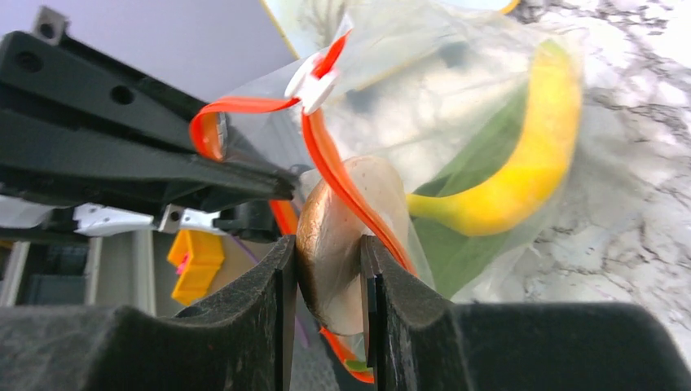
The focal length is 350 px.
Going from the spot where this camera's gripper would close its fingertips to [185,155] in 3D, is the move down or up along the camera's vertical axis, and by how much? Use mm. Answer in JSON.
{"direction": "up", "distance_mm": 36}

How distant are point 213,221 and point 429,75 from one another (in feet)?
1.018

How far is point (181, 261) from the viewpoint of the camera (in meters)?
0.855

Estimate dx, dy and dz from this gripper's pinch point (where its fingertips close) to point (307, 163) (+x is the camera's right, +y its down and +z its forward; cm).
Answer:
(-6.1, -7.7, 44.7)

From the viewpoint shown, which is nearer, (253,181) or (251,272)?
(251,272)

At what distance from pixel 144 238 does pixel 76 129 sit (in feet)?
8.644

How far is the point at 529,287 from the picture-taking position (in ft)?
0.974

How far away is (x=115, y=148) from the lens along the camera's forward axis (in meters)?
0.147

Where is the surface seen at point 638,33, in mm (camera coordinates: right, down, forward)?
(220, -124, 264)

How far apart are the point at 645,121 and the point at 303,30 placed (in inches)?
15.28

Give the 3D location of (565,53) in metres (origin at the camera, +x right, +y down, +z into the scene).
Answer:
(0.186, -0.124, 0.298)

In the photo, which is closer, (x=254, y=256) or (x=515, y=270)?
(x=515, y=270)

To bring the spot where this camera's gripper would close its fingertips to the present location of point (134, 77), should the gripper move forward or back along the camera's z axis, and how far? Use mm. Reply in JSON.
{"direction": "forward", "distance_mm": 30}

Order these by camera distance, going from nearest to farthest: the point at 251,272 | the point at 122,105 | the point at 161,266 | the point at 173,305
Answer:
1. the point at 251,272
2. the point at 122,105
3. the point at 173,305
4. the point at 161,266

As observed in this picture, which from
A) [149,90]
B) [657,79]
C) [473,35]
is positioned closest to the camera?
[149,90]

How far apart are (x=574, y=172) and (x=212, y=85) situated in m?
0.583

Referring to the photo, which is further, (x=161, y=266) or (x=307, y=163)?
(x=161, y=266)

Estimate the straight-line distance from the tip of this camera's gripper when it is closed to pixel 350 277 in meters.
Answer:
0.017

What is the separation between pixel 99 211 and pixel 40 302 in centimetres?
182.2

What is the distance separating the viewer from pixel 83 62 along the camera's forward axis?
143 millimetres

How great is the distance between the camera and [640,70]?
260 millimetres

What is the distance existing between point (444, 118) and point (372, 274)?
0.970 ft

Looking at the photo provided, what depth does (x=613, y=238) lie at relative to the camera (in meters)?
0.257

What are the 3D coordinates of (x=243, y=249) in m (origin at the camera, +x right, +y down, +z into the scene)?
(-0.218, 0.108, 0.735)

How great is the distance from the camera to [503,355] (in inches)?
1.22

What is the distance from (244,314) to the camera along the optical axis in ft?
0.226

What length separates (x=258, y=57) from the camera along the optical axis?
630 millimetres
